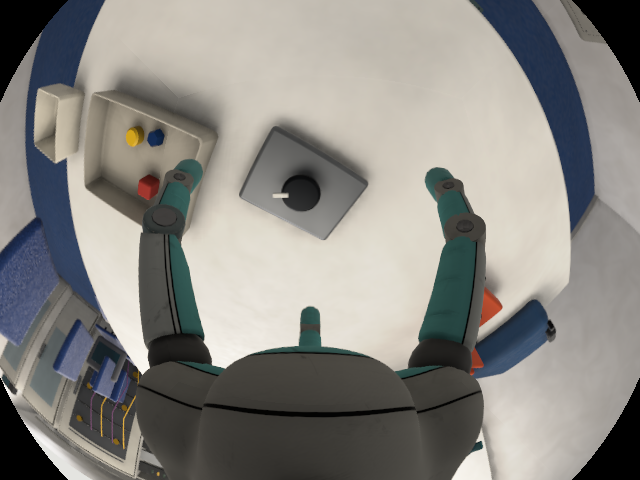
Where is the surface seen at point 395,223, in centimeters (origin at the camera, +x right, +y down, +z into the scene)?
(10.8, -2.4, 28.7)

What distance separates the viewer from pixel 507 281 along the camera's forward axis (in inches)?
15.29

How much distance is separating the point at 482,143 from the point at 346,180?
21.1 centimetres

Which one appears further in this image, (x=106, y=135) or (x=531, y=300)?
(x=531, y=300)

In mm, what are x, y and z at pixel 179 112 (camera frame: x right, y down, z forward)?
(-175, -159, 186)

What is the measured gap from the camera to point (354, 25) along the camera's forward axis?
0.457 feet

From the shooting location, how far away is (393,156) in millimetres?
232

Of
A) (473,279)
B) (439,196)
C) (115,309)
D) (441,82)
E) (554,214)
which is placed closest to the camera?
(473,279)

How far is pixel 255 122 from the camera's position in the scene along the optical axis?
0.674ft

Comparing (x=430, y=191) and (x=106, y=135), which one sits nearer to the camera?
(x=430, y=191)

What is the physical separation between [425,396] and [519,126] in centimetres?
38.5

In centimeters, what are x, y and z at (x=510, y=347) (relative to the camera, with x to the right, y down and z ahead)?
(67.7, 38.2, 45.4)

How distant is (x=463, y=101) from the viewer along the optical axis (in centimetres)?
18.1

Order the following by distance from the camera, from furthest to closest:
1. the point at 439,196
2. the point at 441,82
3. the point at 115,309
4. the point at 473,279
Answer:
1. the point at 115,309
2. the point at 441,82
3. the point at 439,196
4. the point at 473,279

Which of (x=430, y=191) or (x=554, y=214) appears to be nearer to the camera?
(x=430, y=191)

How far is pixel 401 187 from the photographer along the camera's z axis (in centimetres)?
25.5

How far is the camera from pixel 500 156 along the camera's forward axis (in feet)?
0.71

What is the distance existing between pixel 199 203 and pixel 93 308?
4.22 meters

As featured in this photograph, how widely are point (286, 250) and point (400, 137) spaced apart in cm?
22.2

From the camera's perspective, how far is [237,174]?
0.24m

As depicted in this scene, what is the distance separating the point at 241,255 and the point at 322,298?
165 mm

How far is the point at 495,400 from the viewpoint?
1342mm

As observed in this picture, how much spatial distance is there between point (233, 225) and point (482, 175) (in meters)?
0.38
